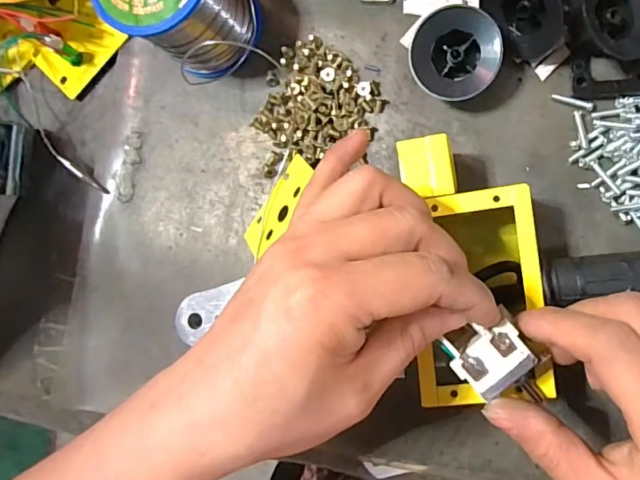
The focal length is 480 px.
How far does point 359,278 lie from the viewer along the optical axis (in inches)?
6.18

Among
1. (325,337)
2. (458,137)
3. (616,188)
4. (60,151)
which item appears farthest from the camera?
(60,151)

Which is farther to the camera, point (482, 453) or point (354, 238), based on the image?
point (482, 453)

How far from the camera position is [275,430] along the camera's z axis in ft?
0.539

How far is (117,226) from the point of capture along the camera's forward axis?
318mm

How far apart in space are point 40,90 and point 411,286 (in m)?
0.308

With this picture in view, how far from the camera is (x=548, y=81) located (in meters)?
0.246

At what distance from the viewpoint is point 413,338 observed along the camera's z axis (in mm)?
178

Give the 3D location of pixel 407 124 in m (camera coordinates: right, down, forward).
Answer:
(0.052, -0.067, 0.269)

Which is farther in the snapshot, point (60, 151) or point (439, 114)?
point (60, 151)

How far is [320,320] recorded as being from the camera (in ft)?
0.503

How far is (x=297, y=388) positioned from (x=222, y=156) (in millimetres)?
184

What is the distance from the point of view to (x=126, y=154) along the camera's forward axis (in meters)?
0.323

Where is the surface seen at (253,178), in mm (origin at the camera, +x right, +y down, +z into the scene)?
(-38, -38, 298)

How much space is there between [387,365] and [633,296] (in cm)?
9.8

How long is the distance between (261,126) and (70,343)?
174 mm

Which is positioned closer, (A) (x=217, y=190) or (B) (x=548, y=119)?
(B) (x=548, y=119)

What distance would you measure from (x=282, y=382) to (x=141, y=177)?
20.8 cm

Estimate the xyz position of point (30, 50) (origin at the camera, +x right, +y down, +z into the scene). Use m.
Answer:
(-0.186, -0.126, 0.345)

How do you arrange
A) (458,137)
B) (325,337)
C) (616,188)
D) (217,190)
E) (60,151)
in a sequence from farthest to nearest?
(60,151) > (217,190) > (458,137) > (616,188) > (325,337)

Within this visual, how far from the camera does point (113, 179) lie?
1.061 ft

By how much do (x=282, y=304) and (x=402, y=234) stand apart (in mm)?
51

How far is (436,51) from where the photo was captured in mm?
249
